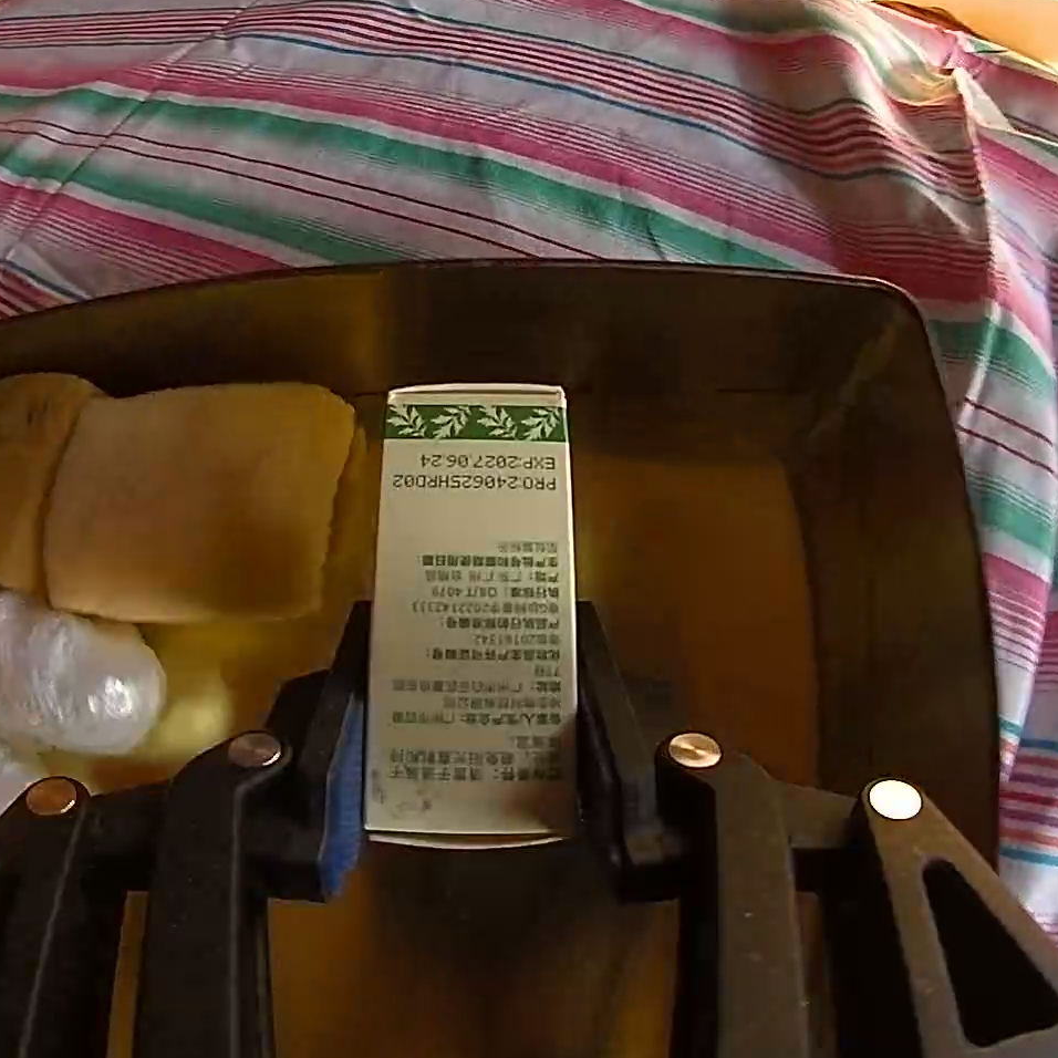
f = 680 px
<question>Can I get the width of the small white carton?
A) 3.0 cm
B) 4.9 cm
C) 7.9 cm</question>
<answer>A</answer>
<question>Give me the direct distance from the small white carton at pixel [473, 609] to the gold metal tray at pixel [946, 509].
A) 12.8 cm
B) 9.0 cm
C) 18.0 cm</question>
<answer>B</answer>
